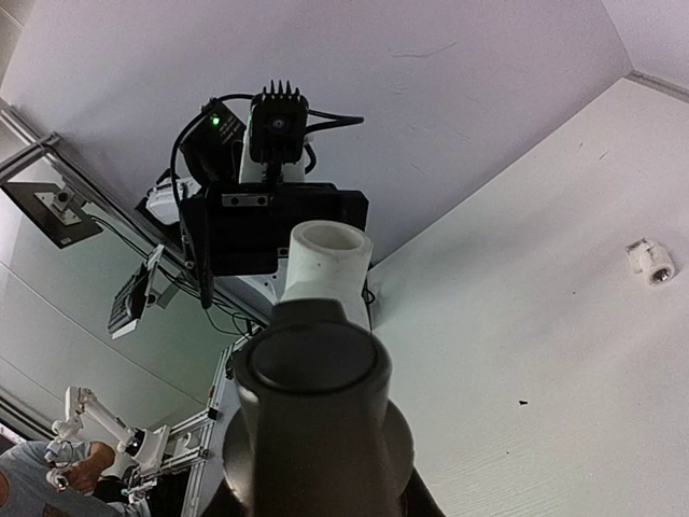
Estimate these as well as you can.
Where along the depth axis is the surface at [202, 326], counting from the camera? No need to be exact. Around 153 cm.
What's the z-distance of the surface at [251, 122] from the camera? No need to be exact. Around 22 cm.
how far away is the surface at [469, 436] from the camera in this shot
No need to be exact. Around 40 cm.
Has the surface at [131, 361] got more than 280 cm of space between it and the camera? No.
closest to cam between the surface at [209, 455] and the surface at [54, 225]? The surface at [54, 225].
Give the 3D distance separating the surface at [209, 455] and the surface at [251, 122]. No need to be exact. Around 85 cm.
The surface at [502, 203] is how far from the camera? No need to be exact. Around 62 cm.
